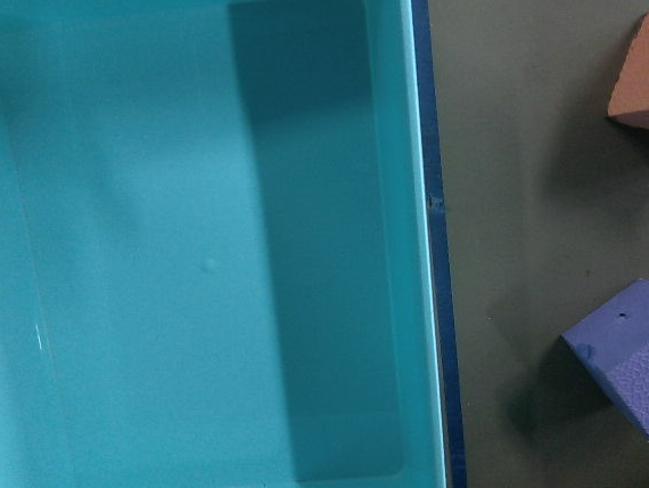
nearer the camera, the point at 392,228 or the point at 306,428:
point at 392,228
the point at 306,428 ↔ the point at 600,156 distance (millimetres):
246
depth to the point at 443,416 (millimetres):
342
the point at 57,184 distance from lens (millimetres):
322
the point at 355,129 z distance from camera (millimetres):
310
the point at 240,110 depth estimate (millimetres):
311
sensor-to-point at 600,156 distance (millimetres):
309
